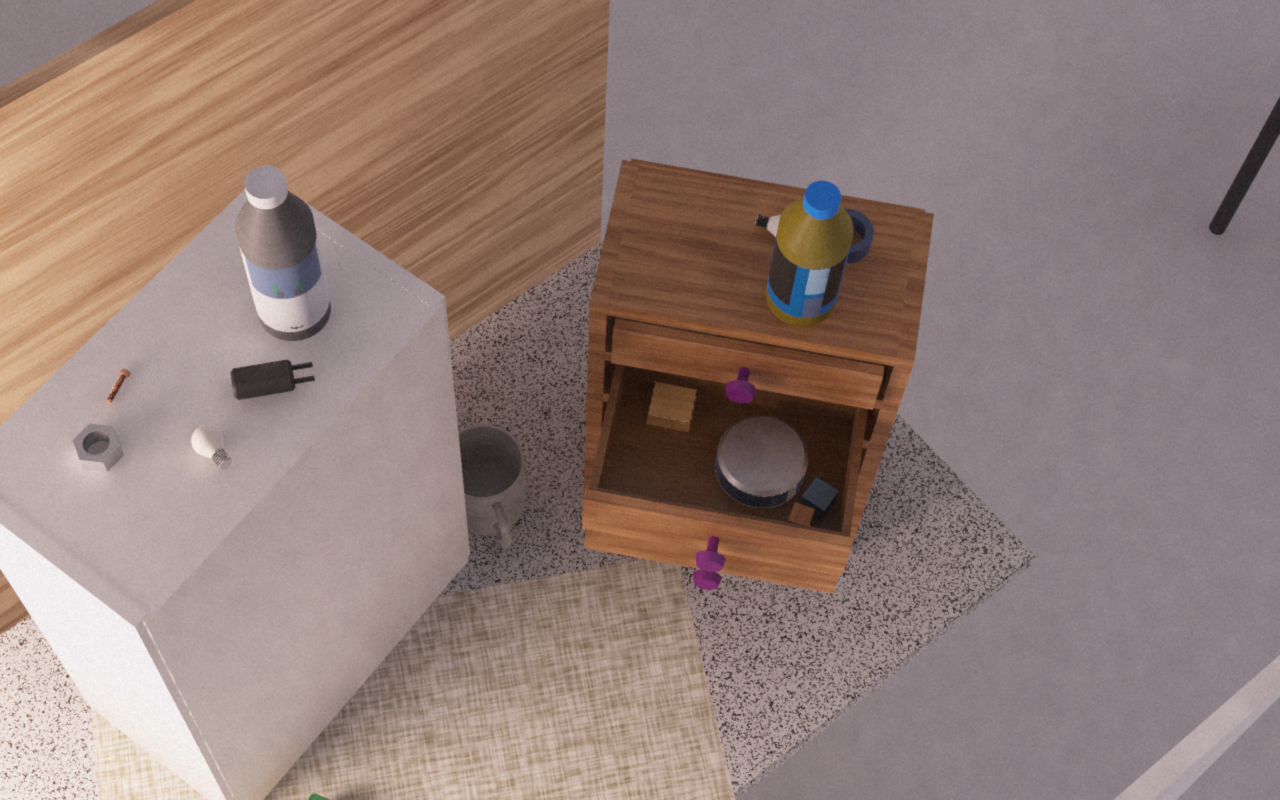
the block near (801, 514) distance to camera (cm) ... 177
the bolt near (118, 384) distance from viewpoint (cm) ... 152
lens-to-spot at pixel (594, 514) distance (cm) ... 174
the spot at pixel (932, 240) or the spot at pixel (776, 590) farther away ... spot at pixel (932, 240)
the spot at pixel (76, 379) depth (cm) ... 153
